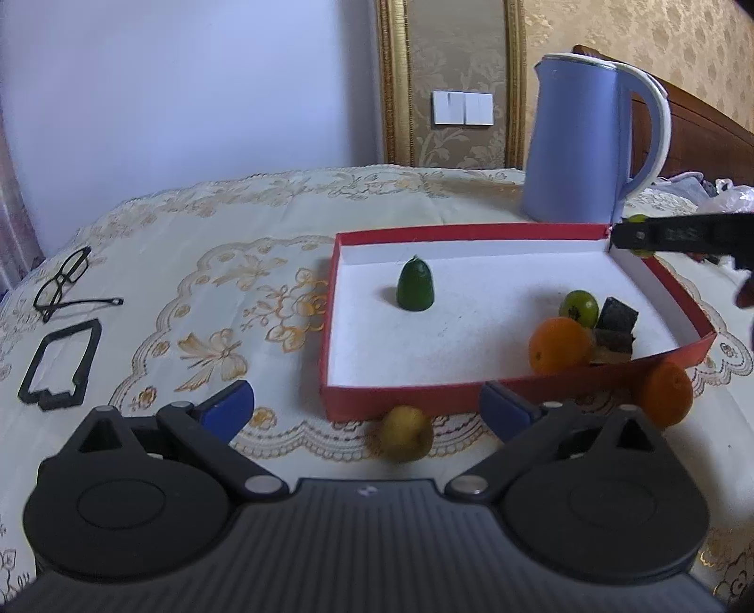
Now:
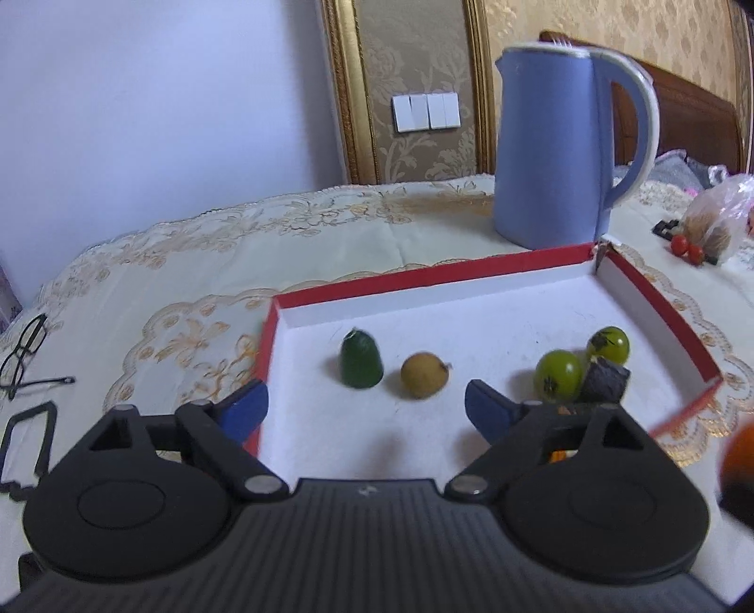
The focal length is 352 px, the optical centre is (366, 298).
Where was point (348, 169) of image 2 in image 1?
[385, 154]
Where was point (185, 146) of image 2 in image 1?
[231, 116]
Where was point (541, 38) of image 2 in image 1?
[574, 51]
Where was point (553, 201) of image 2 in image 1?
[576, 188]
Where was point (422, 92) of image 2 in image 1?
[460, 90]
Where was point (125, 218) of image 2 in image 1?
[163, 178]
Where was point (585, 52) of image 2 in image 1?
[612, 66]
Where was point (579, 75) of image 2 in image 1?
[605, 84]
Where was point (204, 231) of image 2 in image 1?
[253, 190]
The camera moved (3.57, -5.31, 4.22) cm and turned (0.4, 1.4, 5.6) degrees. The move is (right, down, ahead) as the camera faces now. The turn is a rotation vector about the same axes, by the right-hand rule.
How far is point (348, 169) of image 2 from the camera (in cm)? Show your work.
In image 1: (385, 154)
Lens distortion: too large to triangulate
Estimated depth ≈ 80.1 cm
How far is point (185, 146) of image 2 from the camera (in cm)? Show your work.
In image 1: (231, 116)
Lens distortion: too large to triangulate
Estimated depth ≈ 75.1 cm
